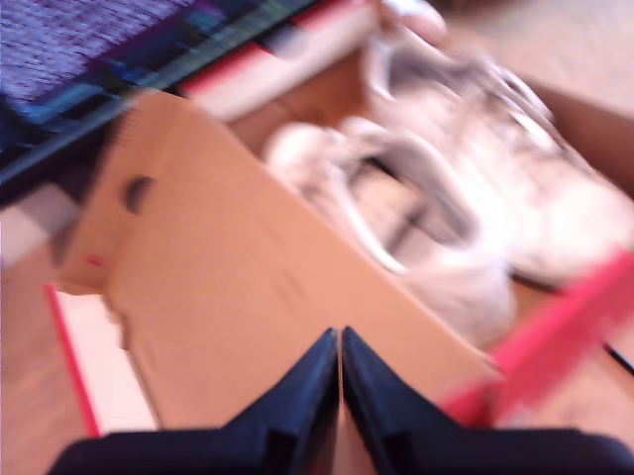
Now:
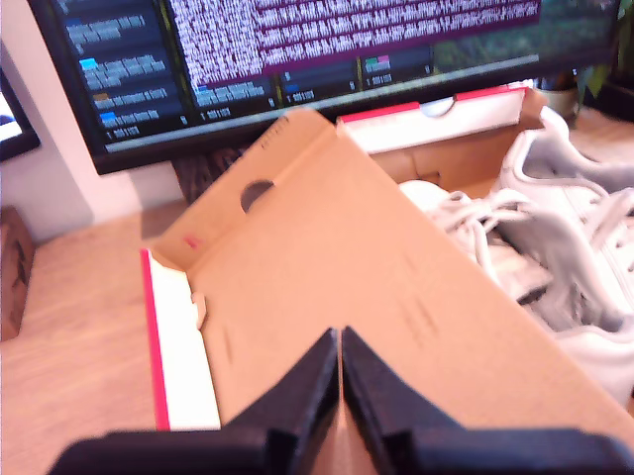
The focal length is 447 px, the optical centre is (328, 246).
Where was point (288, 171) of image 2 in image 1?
[162, 159]
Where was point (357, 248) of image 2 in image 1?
[231, 230]
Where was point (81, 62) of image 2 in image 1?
out of view
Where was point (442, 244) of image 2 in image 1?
[296, 209]
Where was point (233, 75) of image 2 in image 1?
[61, 84]
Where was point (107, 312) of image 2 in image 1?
[39, 353]
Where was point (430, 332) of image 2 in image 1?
[301, 300]
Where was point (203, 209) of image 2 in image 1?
[91, 226]
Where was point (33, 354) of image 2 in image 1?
out of view
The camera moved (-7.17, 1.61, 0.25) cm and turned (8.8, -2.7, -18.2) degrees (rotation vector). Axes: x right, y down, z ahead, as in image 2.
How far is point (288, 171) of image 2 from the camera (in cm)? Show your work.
Same point in image 1: (162, 159)
Lens distortion: small
Without the rotation = (162, 159) rotated by (-8.8, 2.7, 18.2) degrees = (212, 186)
Shift in x = 212 - 288 = -76 px
Pixels from centre = 212 - 328 = -116 px
Depth = (focal length * move right - pixels from centre * move ahead) / shift = (447 * (-7.17) - (-116) * 0.25) / (-76) = (-3204.99 - (-29)) / (-76) = -3175.99 / (-76) = 41.8 cm
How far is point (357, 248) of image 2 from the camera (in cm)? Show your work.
Same point in image 1: (231, 230)
Lens distortion: small
Without the rotation = (231, 230) rotated by (-8.8, 2.7, 18.2) degrees = (251, 271)
Shift in x = 251 - 357 = -106 px
Pixels from centre = 251 - 328 = -77 px
Depth = (focal length * move right - pixels from centre * move ahead) / shift = (447 * (-7.17) - (-77) * 0.25) / (-106) = (-3204.99 - (-19.25)) / (-106) = -3185.74 / (-106) = 30.1 cm
